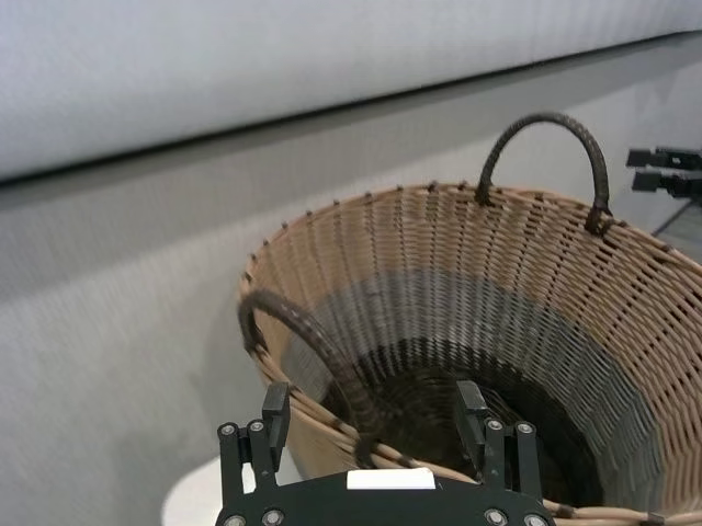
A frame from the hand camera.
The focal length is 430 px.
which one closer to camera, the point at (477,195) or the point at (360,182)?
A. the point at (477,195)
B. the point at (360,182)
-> A.
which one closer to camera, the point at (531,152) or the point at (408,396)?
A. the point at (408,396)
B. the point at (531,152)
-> A.
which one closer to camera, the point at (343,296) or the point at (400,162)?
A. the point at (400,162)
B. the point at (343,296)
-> B.
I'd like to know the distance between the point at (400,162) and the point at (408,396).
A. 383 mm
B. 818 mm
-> A.
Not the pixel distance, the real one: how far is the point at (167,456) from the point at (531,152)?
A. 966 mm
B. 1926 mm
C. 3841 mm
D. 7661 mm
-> A.
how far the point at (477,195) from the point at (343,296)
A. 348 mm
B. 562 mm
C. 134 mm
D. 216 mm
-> D.
